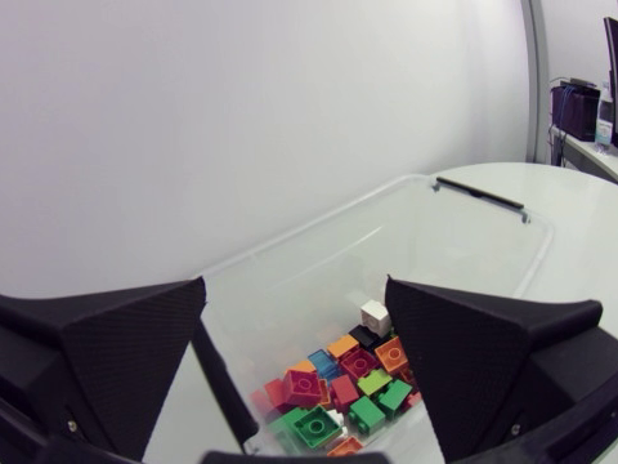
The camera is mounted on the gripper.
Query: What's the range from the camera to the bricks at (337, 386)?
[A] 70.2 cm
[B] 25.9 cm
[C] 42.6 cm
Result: [B] 25.9 cm
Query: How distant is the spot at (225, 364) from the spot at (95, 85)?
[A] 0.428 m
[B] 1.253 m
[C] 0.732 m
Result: [A] 0.428 m
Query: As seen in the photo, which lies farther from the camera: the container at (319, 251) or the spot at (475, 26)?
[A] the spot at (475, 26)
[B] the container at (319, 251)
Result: [A] the spot at (475, 26)
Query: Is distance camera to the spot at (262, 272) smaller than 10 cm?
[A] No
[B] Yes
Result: [A] No
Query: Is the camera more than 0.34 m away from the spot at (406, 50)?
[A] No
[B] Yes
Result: [B] Yes
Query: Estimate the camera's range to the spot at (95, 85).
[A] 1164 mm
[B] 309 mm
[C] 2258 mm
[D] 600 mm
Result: [B] 309 mm
